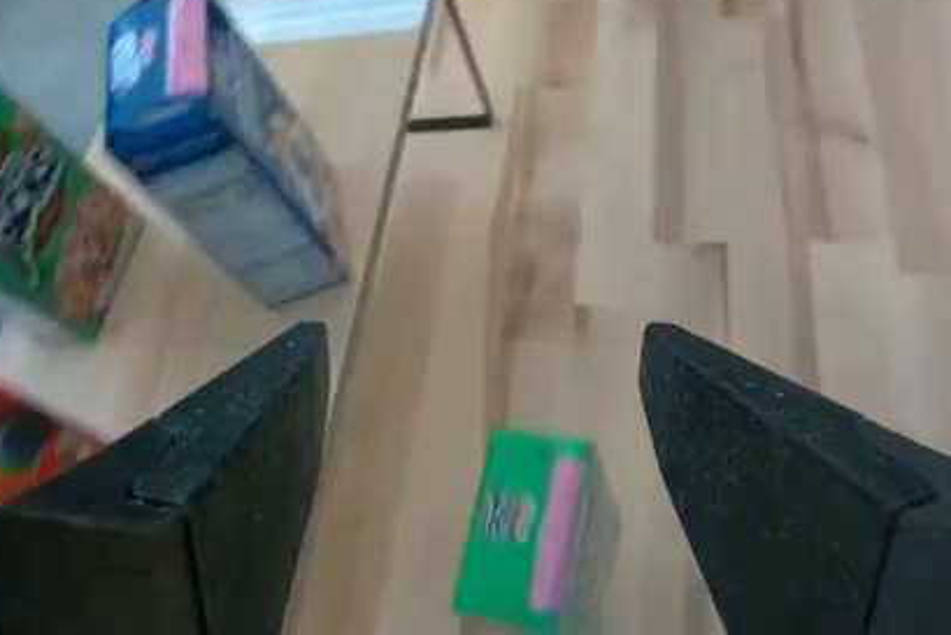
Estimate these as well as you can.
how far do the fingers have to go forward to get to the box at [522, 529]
0.129 meters
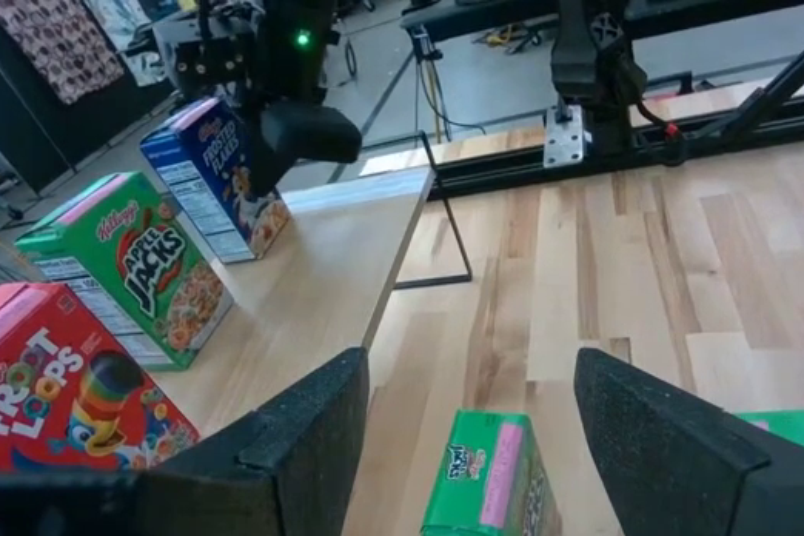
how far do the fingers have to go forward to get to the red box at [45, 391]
0.084 meters
